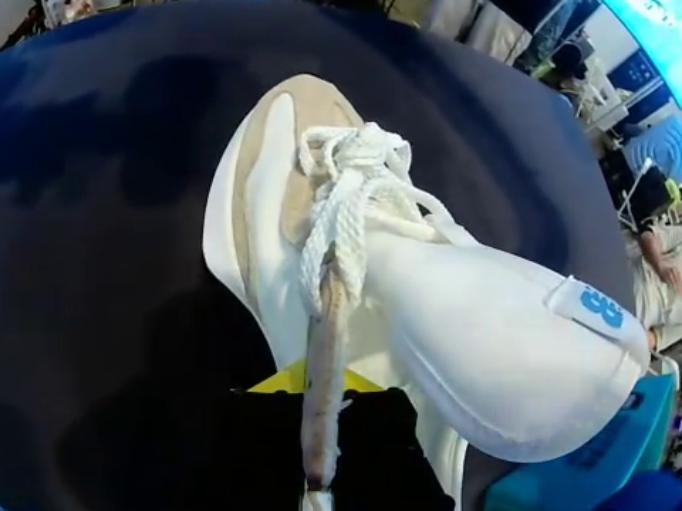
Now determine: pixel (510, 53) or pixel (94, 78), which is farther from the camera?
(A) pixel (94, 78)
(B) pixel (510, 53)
(B) pixel (510, 53)
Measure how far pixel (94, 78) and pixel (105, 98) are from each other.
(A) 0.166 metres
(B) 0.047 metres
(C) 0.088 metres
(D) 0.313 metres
(B) 0.047 metres
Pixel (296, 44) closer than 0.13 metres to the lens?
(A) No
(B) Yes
(A) No
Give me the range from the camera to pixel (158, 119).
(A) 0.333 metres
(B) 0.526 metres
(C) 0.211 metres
(C) 0.211 metres
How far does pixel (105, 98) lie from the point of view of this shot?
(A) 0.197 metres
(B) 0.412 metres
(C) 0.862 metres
(A) 0.197 metres
